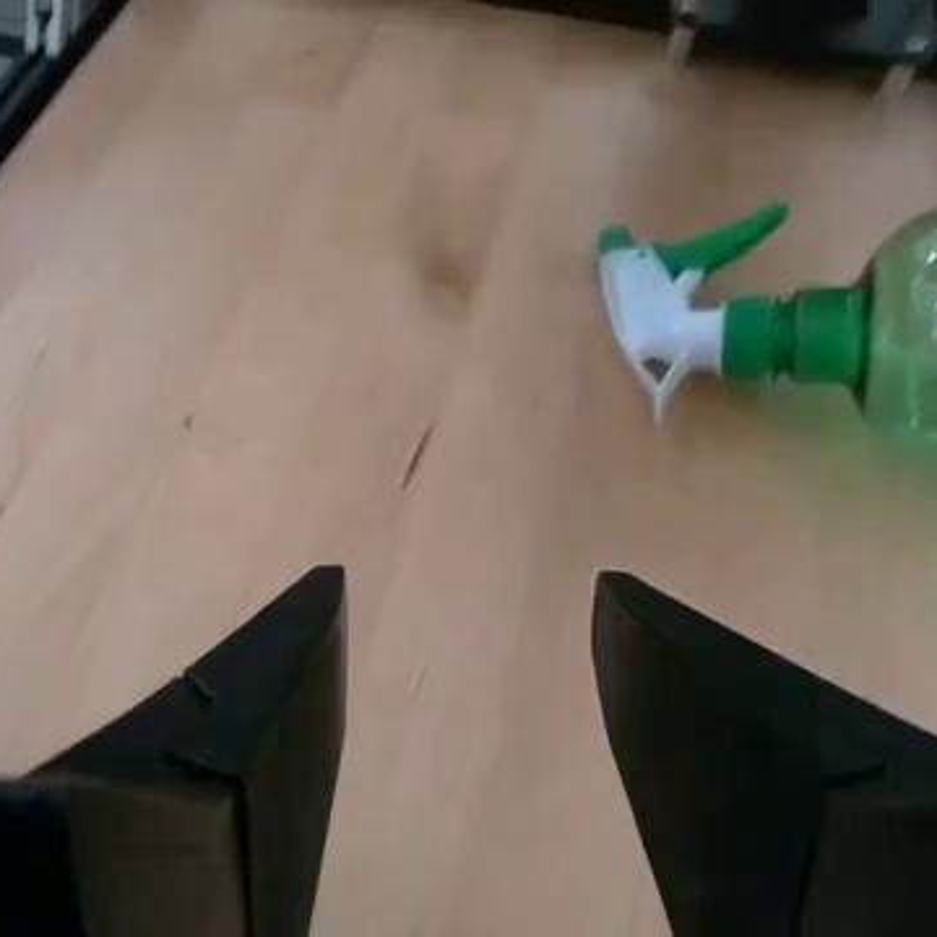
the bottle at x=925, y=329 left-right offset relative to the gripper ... Right: 158 mm
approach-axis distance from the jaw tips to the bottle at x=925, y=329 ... 172 mm
